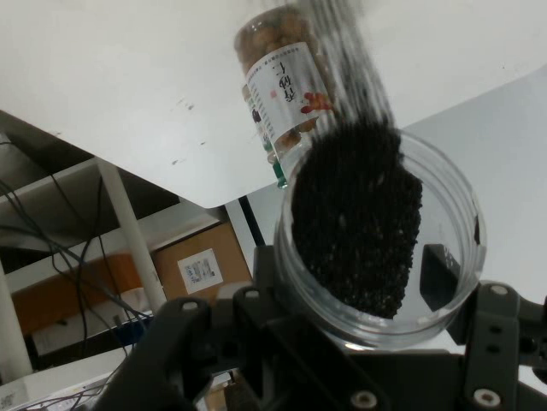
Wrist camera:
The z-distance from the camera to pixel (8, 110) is 372 millimeters.
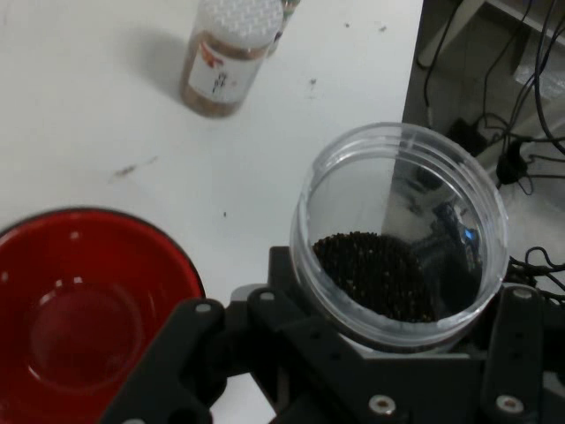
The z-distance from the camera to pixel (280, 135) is 513 millimeters.
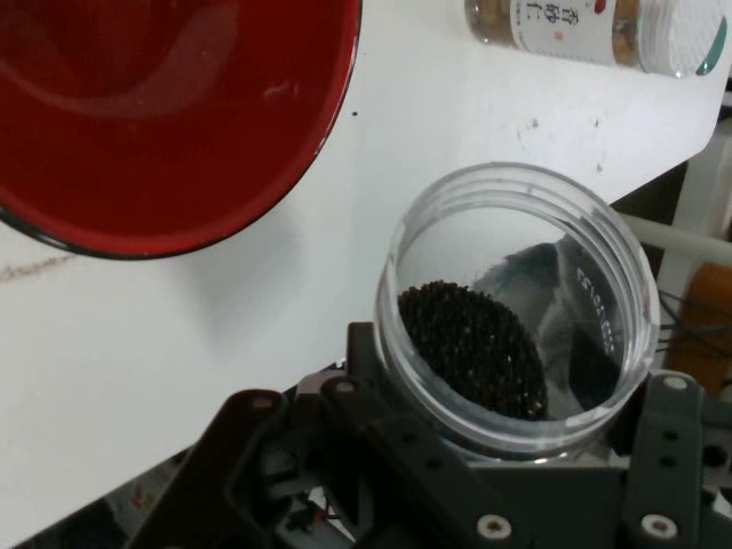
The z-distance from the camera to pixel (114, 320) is 292 millimeters.
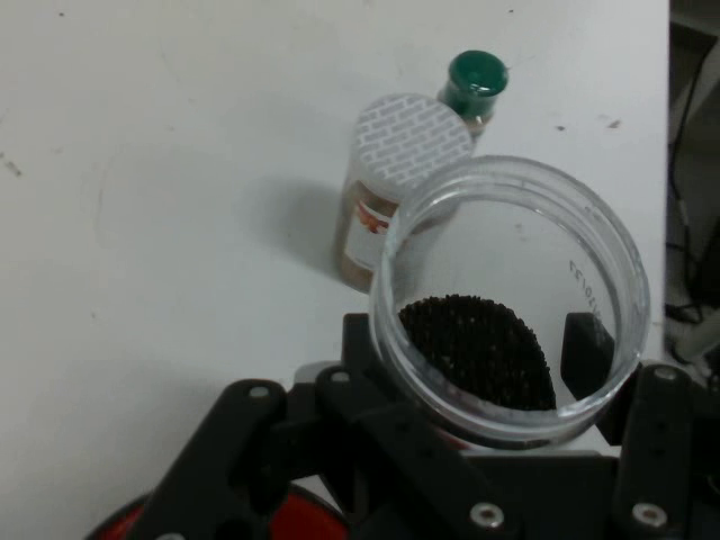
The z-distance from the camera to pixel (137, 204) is 450 millimeters.
